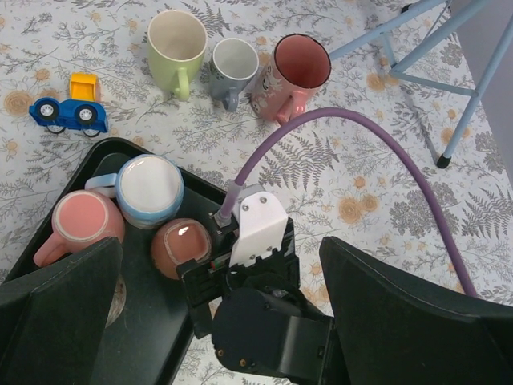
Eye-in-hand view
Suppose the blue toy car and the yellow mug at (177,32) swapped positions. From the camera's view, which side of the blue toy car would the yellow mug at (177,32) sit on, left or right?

Left.

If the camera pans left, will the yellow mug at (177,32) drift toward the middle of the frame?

Yes.

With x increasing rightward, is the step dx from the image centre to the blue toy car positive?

No.

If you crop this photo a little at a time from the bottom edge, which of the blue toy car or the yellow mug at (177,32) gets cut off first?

The blue toy car.

